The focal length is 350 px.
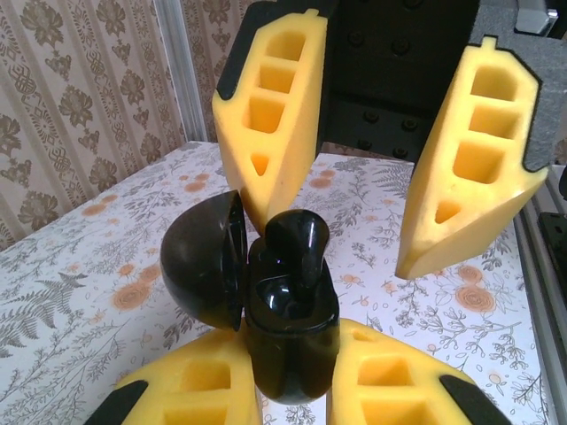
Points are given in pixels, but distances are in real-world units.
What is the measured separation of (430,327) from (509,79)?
0.315 meters

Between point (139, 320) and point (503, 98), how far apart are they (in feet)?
1.317

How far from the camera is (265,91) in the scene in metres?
0.096

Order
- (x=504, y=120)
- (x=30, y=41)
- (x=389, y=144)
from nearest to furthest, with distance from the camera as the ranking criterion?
(x=504, y=120) < (x=389, y=144) < (x=30, y=41)

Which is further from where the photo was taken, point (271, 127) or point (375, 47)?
point (375, 47)

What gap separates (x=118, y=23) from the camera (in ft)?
2.201

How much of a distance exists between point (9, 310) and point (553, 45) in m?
0.546

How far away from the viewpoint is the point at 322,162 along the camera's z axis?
2.331 ft

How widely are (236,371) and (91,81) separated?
727 millimetres

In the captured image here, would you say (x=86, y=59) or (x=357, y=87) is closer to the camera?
(x=357, y=87)

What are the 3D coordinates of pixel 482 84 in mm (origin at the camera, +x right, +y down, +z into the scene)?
(53, -35, 93)

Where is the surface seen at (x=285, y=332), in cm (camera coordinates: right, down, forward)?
(0.0, 2.2, 6.5)

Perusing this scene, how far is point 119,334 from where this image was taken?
0.373m

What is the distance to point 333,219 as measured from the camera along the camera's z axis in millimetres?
533

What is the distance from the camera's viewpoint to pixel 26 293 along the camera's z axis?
17.31 inches

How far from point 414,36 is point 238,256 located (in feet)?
0.306

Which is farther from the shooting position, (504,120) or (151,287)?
(151,287)

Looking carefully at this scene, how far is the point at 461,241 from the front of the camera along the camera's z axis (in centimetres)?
8.3

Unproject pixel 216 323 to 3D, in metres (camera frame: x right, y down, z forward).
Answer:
(-0.014, 0.022, 0.068)

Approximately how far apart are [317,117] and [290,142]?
0.122 ft

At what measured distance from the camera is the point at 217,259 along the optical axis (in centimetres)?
6.4

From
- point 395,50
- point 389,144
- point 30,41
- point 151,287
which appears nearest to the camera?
point 395,50

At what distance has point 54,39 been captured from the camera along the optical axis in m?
0.567
